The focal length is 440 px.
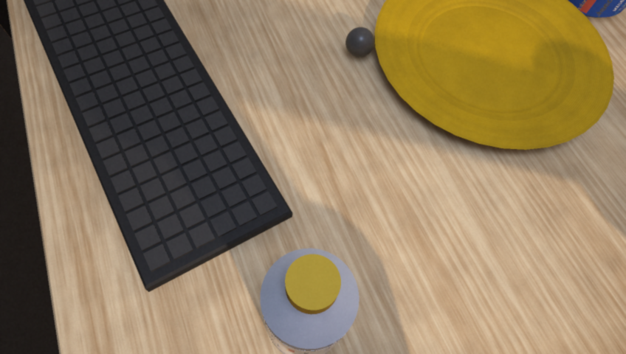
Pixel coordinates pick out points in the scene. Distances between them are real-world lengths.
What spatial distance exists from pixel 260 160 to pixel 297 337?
0.182 meters

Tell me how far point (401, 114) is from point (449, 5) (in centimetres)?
16.5

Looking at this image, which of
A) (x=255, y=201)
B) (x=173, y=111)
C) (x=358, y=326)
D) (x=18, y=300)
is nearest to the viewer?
(x=358, y=326)

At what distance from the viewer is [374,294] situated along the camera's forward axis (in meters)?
0.357

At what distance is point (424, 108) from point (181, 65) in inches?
9.54

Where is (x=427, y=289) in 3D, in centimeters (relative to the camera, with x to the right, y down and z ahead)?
(9.5, 9.3, 36.1)

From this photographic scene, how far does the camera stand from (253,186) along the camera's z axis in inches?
14.79

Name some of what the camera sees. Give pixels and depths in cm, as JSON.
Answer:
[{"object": "keyboard", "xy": [156, 133], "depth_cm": 39.4}, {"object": "plate", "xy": [497, 68], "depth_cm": 46.8}, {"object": "bottle", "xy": [308, 302], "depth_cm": 22.9}, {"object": "ball", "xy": [359, 42], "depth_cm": 44.4}]

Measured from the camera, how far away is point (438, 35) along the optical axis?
1.589ft

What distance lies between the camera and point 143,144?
0.392m

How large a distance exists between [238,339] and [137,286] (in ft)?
0.301

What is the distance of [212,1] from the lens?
1.626 ft

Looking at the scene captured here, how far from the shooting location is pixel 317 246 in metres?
0.372

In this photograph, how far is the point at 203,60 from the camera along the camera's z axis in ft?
1.497

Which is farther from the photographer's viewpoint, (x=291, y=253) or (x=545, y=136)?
(x=545, y=136)

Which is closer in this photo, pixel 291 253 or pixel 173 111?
pixel 291 253

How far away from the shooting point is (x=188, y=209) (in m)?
0.363

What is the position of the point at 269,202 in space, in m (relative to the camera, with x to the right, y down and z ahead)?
(-0.037, 0.022, 0.370)
